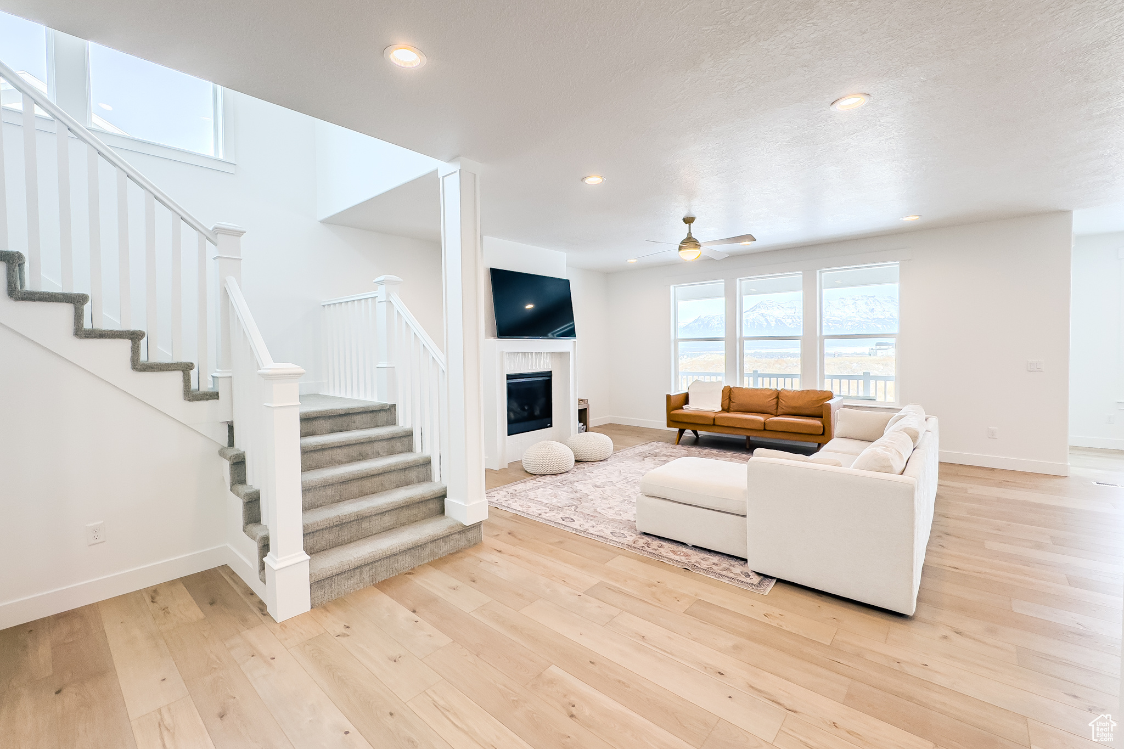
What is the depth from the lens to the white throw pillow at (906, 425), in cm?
320.3
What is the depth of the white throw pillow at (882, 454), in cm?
249.2
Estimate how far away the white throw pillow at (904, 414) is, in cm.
393.9
